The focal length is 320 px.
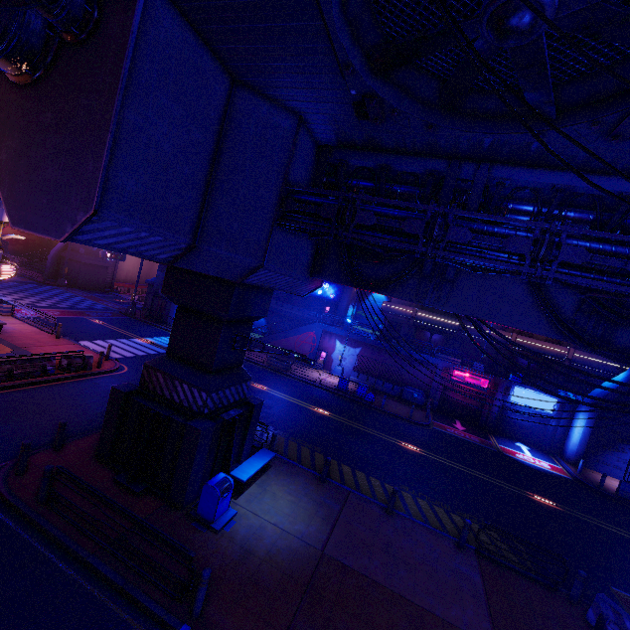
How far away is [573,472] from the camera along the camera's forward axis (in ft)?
76.3

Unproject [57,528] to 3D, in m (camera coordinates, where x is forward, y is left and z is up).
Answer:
(8.35, 6.77, -5.60)

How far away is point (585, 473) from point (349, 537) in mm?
23365

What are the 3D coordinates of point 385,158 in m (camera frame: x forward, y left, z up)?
(10.25, -2.26, 5.04)

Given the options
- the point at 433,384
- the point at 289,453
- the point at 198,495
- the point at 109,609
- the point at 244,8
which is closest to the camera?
the point at 244,8

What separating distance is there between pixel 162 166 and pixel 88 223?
2092 millimetres

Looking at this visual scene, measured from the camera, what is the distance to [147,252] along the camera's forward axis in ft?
27.1

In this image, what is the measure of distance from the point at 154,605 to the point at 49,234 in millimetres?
8459

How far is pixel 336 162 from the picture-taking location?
11.0 meters

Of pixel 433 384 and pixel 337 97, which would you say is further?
pixel 433 384

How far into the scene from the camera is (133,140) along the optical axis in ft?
21.6

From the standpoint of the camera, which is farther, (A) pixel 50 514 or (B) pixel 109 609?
(A) pixel 50 514

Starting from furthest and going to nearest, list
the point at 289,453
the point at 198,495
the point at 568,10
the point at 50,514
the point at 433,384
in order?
the point at 433,384, the point at 289,453, the point at 198,495, the point at 50,514, the point at 568,10

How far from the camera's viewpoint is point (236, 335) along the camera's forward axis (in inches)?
467

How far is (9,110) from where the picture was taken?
23.5 feet

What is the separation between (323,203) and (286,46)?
3.75 meters

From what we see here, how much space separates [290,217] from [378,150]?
11.9 ft

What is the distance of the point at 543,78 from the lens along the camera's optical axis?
472 cm

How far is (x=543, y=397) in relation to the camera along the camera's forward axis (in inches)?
1072

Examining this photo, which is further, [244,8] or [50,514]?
[50,514]

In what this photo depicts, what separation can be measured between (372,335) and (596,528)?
20847 mm

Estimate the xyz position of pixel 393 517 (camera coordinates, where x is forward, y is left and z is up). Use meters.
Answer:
(12.53, -3.07, -7.97)

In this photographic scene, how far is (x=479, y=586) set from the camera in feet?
33.5
